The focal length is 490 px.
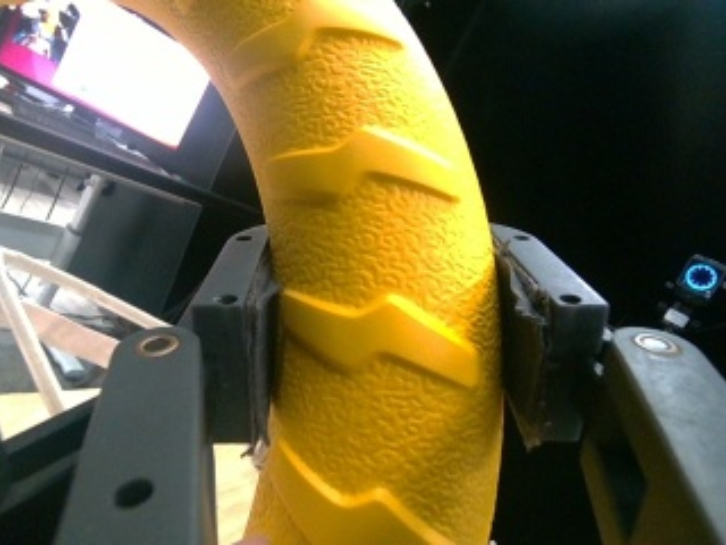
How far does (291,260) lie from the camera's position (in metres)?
0.088

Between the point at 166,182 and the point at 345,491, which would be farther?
the point at 166,182

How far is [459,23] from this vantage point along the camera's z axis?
54.79 inches

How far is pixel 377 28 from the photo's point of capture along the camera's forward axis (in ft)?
0.289

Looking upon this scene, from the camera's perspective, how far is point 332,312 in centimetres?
8.2

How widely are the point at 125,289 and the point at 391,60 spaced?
7.056 ft

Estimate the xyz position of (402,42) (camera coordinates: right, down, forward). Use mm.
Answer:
(7, -42, 90)

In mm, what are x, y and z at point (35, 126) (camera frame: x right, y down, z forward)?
(-673, -300, 982)

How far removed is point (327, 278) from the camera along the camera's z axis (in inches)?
3.32

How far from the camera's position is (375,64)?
0.087m

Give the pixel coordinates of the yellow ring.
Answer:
(382,282)

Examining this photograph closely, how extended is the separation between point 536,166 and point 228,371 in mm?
1304

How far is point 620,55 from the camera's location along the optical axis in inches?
46.81

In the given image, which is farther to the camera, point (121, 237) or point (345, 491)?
point (121, 237)

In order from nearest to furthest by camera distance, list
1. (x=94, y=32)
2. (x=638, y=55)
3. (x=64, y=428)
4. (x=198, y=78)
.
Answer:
(x=64, y=428) → (x=638, y=55) → (x=94, y=32) → (x=198, y=78)

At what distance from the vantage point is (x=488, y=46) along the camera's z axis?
134.8 centimetres

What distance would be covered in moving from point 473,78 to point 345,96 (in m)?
1.407

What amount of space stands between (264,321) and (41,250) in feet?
6.684
